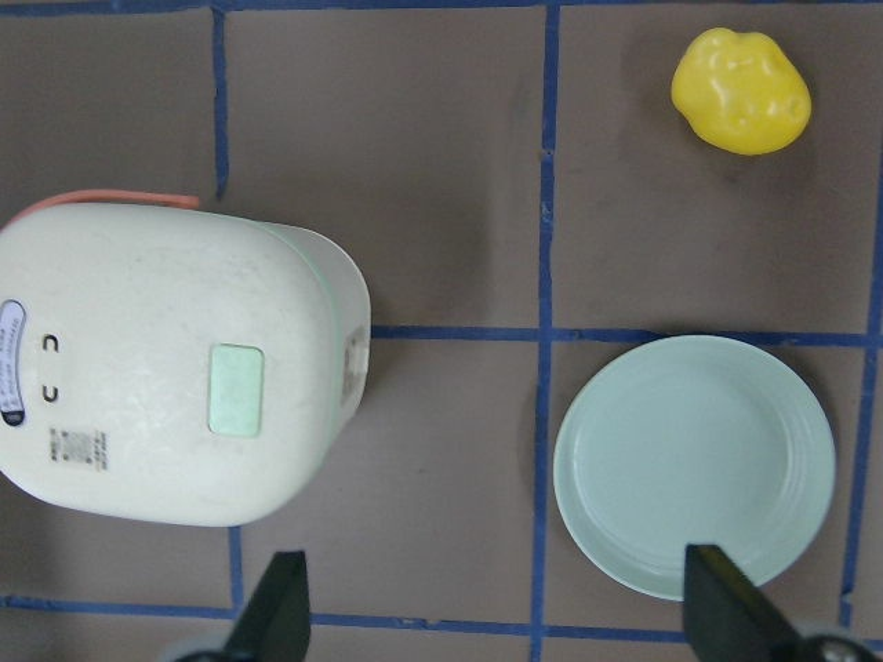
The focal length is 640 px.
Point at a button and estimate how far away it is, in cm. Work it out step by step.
Location: (237, 366)
Edge pixels: (234, 434), (237, 345)
Size in pixels = √((237 − 234)² + (434 − 345)²) = 89 px
Real size ≈ 4.5 cm
Distance = focal length × real size / size in pixels = 640 × 4.5 / 89 = 32.4 cm
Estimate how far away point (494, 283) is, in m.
0.479
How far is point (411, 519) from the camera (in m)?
0.509
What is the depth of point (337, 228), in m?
0.481
